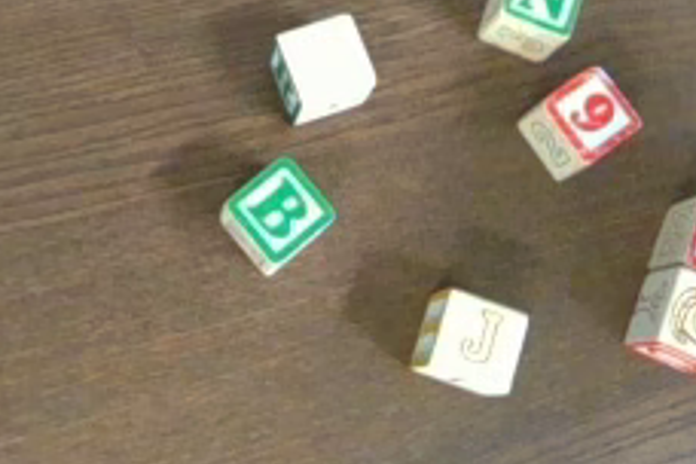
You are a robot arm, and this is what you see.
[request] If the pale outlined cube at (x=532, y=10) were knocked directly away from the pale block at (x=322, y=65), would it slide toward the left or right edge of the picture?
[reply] right
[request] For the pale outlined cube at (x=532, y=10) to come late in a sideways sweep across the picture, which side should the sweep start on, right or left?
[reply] left
